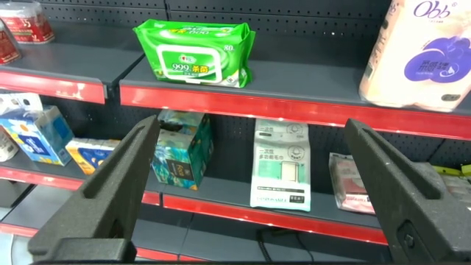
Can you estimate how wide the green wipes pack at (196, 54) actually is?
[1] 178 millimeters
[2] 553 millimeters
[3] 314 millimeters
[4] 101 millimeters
[4] 101 millimeters
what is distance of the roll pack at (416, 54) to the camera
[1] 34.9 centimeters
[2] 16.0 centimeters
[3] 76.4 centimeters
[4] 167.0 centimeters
[1] 34.9 centimeters
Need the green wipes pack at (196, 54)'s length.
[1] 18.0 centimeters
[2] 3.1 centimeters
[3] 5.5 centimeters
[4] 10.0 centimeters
[1] 18.0 centimeters
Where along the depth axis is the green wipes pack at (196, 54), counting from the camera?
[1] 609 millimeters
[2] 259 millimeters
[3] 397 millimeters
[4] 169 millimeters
[3] 397 millimeters
